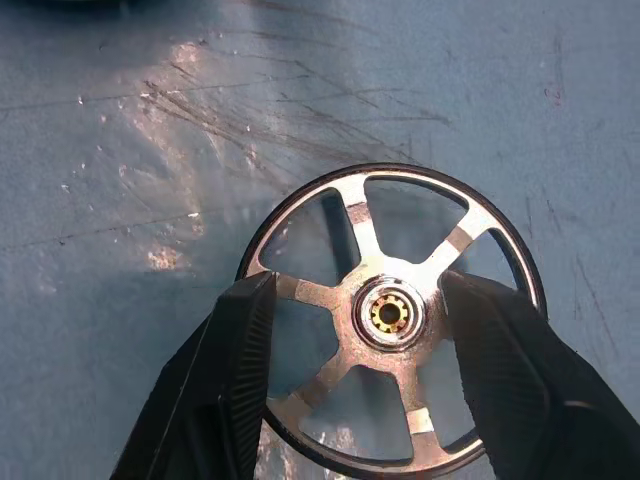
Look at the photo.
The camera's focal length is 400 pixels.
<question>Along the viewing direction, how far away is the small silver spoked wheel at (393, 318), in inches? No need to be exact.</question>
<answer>4 in</answer>
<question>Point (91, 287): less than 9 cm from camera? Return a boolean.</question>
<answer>false</answer>
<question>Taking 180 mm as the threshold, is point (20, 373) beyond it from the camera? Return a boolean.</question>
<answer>false</answer>
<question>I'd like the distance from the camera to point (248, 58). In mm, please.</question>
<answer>126 mm</answer>
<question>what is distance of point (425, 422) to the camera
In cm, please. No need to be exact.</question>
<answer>10 cm</answer>
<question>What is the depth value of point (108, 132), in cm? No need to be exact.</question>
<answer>12 cm</answer>
